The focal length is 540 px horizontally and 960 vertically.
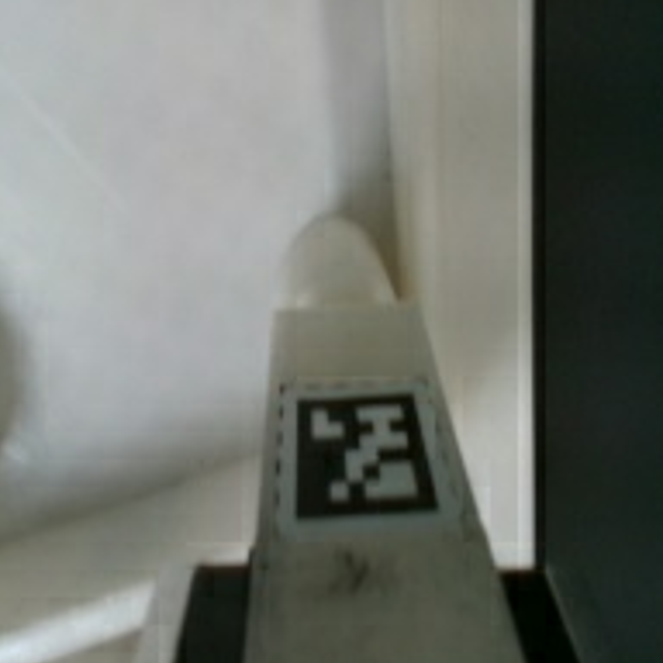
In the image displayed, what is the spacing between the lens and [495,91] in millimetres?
119

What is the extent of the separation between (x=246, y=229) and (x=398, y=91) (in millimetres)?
44

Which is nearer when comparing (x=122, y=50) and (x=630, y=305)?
(x=122, y=50)

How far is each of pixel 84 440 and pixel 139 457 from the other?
1.5 centimetres

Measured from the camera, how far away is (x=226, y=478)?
0.155 meters

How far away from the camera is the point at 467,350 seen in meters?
0.130

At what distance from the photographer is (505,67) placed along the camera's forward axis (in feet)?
0.387

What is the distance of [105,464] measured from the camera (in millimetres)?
152

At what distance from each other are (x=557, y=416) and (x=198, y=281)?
11.0cm

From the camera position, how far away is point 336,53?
0.452 ft

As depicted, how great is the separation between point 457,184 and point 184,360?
0.254ft

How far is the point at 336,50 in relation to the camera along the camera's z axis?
13.8 centimetres

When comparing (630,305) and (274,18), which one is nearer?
(274,18)

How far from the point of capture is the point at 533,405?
136mm

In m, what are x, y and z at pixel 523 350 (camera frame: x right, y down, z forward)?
(0.046, 0.003, 0.132)

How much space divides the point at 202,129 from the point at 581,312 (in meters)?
0.112

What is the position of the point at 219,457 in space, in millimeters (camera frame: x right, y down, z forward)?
(-32, 20, 157)

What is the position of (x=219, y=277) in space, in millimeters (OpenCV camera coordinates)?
(-30, -8, 146)

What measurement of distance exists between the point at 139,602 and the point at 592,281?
0.134 meters

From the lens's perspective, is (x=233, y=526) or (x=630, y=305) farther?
(x=630, y=305)

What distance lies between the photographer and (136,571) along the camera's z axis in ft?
0.450
